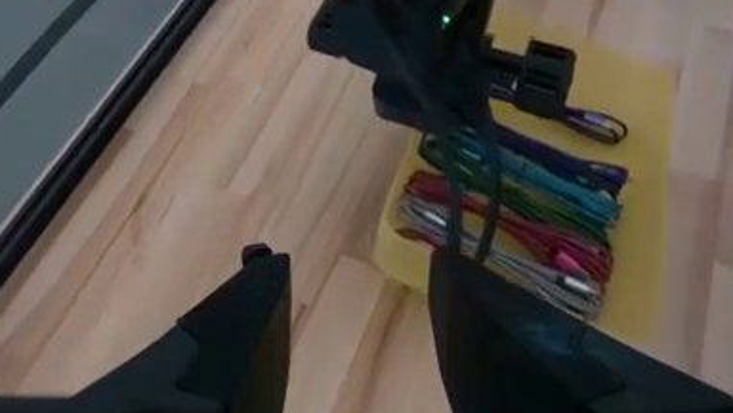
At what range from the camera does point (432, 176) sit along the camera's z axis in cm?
53.3

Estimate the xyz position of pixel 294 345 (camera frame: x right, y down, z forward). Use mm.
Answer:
(-57, 107, 481)

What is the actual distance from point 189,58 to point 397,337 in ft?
1.20

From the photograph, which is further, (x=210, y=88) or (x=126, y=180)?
(x=210, y=88)

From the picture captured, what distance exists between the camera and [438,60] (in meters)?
0.35

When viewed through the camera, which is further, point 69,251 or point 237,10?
point 237,10

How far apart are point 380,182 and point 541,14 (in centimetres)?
27.3

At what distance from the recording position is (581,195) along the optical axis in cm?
52.1

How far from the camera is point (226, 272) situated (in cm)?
51.2

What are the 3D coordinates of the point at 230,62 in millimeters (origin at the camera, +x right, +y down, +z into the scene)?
(-144, -151, 632)

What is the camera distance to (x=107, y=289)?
0.50 m

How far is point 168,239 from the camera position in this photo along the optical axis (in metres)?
0.53

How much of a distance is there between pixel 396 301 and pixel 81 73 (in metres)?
1.70

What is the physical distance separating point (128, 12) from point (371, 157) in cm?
174.4

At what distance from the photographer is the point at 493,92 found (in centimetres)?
42.4

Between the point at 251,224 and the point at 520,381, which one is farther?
the point at 251,224

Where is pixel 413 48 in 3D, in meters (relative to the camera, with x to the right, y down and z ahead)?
(0.024, -0.084, 0.329)

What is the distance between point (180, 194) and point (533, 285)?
0.31m

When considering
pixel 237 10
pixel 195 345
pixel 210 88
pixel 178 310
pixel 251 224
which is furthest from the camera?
pixel 237 10

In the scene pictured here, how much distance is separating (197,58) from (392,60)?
36.1 cm

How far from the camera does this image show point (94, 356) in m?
0.47

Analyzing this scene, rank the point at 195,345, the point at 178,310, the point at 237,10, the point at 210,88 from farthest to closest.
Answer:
the point at 237,10
the point at 210,88
the point at 178,310
the point at 195,345

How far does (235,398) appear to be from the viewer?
6.1 cm
